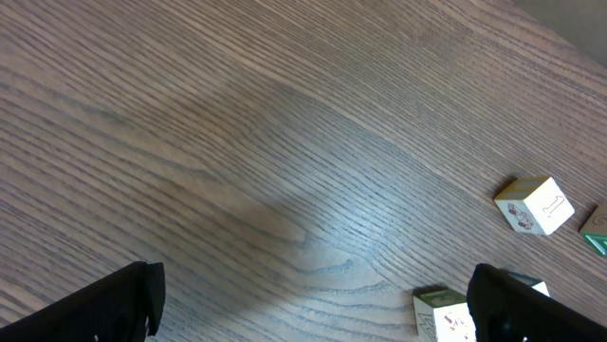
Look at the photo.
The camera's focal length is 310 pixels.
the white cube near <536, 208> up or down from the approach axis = down
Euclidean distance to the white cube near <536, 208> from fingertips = 20 cm
